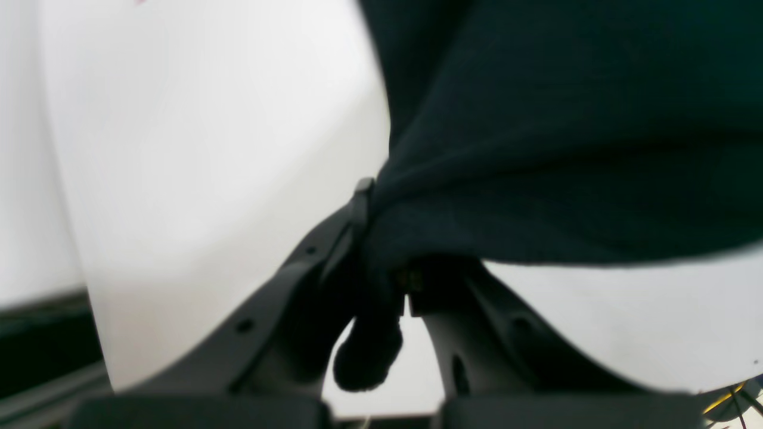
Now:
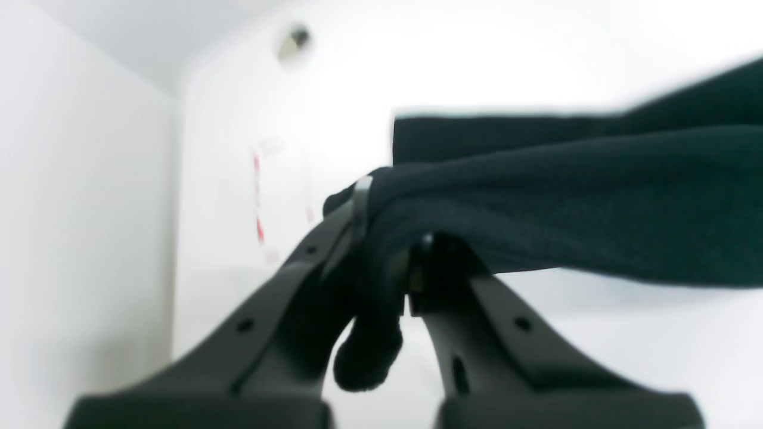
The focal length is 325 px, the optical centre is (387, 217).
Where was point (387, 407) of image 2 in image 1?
[324, 138]
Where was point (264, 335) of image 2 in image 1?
on the gripper
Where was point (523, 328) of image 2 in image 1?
on the gripper
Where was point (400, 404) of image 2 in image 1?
[340, 130]
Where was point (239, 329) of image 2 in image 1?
on the gripper
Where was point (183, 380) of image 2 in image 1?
on the gripper
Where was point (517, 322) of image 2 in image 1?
on the gripper
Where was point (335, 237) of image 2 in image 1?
on the gripper
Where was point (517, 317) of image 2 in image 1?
on the gripper
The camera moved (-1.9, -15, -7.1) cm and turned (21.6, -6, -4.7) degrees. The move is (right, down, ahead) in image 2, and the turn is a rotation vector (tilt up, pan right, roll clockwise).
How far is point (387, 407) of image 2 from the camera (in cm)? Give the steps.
Same point in image 1: (324, 138)
Lens distortion: small
Without the rotation = (324, 138) rotated by (-21.6, 6, 4.7) degrees = (361, 259)
Shift in y = 259 - 407 = -148 px
Pixels from centre = 259 - 217 = 42 px
Depth = (focal length * move down - pixels from centre * move ahead) / shift = (325 * (-15) - 42 * (-7.1)) / (-148) = (-4875 - (-298.2)) / (-148) = -4576.8 / (-148) = 30.9 cm
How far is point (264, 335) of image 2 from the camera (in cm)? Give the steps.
Same point in image 1: it moves with the camera, so can't triangulate
Estimated depth ~ 5.8 cm
